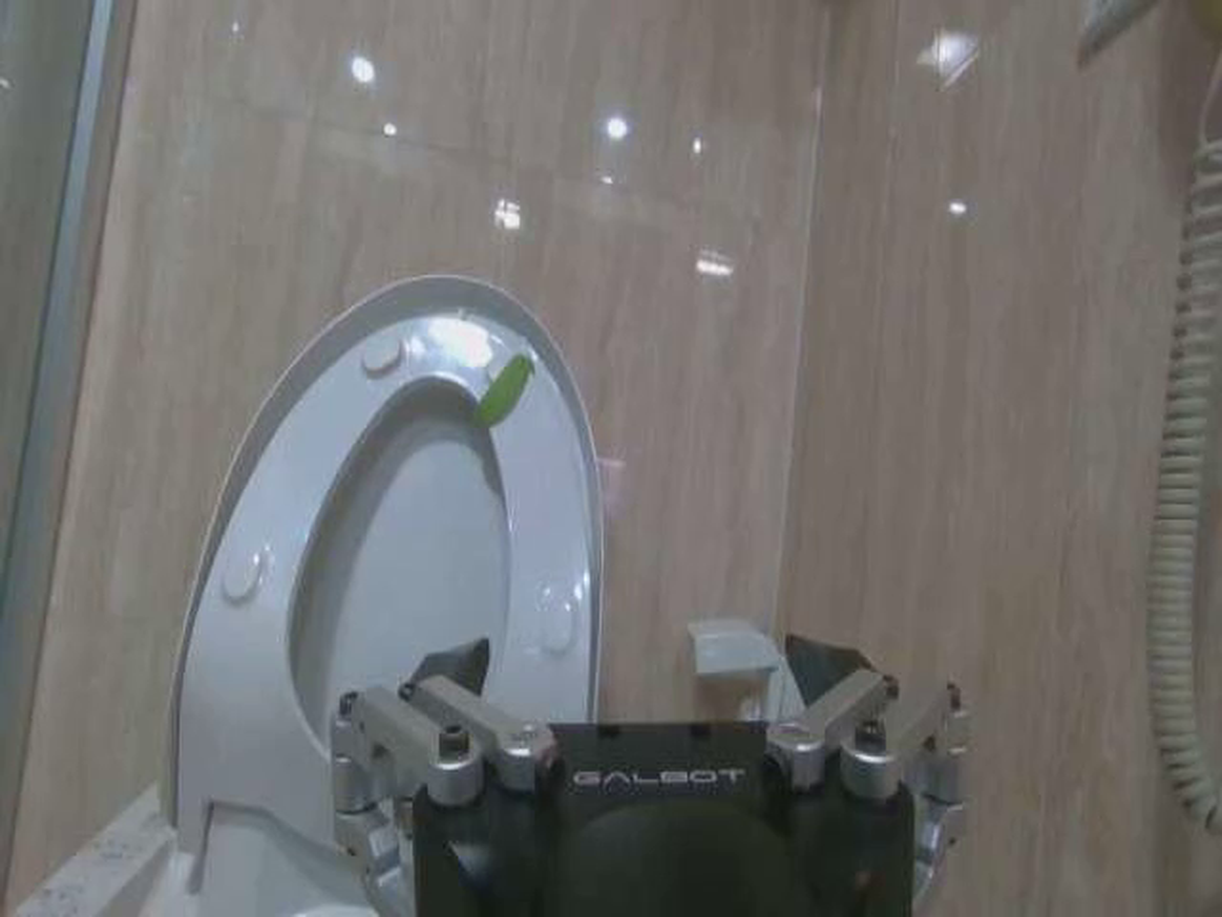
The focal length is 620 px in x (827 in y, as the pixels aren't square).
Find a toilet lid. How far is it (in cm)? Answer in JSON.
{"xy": [388, 530], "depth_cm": 66.6}
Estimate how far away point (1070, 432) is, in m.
0.466
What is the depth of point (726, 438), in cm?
95.0
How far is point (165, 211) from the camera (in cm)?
93.6
